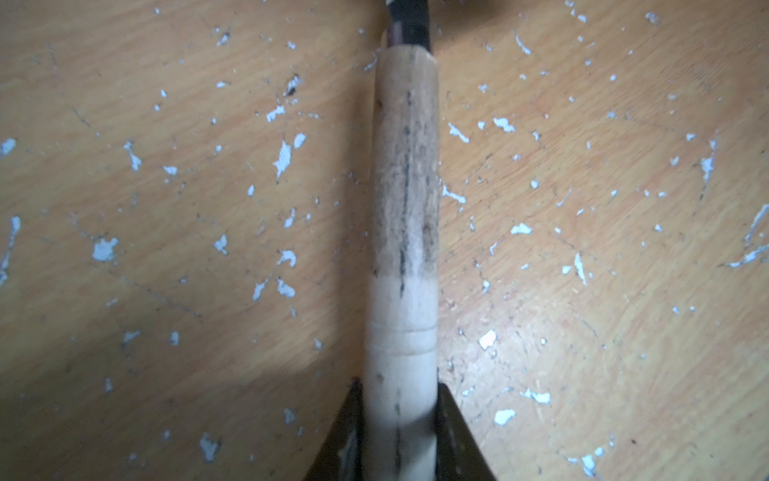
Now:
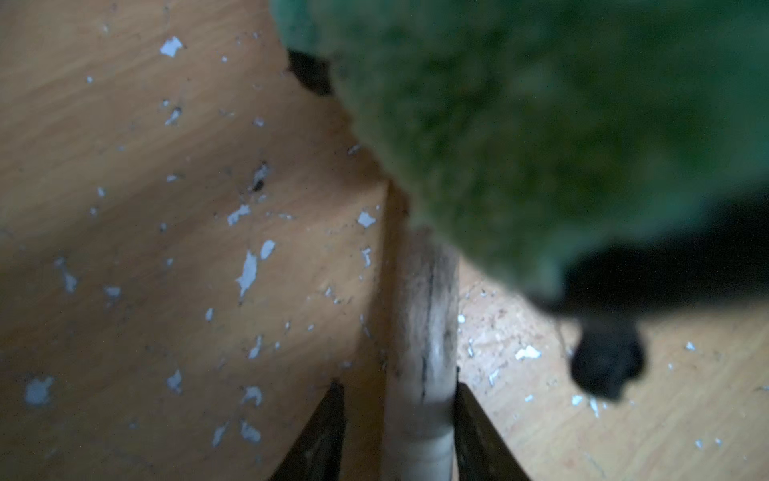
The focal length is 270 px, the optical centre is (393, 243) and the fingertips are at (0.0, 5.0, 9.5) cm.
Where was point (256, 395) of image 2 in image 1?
[291, 257]
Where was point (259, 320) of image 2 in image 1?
[293, 196]
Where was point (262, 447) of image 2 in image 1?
[296, 302]
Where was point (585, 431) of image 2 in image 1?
[576, 297]
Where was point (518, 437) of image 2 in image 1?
[517, 299]
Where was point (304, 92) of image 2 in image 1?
[328, 25]
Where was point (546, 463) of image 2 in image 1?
[544, 323]
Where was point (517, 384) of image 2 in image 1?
[514, 254]
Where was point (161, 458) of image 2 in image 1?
[209, 309]
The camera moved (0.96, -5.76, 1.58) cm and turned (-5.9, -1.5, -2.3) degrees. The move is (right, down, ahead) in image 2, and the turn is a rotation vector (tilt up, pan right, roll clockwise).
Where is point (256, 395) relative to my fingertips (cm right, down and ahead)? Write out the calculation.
In image 1: (291, 257)
Lens distortion: small
Without the rotation = (291, 257) rotated by (5.9, 1.5, 2.3) degrees = (299, 225)
Disparity in y = 225 - 395 = -170 px
Pixels from centre = 225 - 243 = -18 px
Depth = (focal length * move down - pixels from centre * move ahead) / disparity = (270 * (-5.76) - (-18) * 1.58) / (-170) = (-1555.2 - (-28.44)) / (-170) = -1526.76 / (-170) = 9.0 cm
Right of the camera: about -4.6 cm
Down from the camera: about 4.7 cm
From the fingertips = (right, down, depth) - fingertips = (-4.6, 4.7, 9.0) - (0.0, 5.0, 9.5) = (-4.6, -0.3, -0.5) cm
Between the fingers? maybe
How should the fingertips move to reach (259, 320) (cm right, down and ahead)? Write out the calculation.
In image 1: (293, 196)
Lens distortion: small
Without the rotation = (293, 196) rotated by (5.9, 1.5, 2.3) degrees = (301, 163)
Disparity in y = 163 - 320 = -157 px
Pixels from centre = 163 - 243 = -80 px
Depth = (focal length * move down - pixels from centre * move ahead) / disparity = (270 * (-5.76) - (-80) * 1.58) / (-157) = (-1555.2 - (-126.4)) / (-157) = -1428.8 / (-157) = 9.1 cm
Right of the camera: about -4.5 cm
Down from the camera: about 2.4 cm
From the fingertips = (right, down, depth) - fingertips = (-4.5, 2.4, 9.1) - (0.0, 5.0, 9.5) = (-4.5, -2.6, -0.4) cm
Between the fingers? no
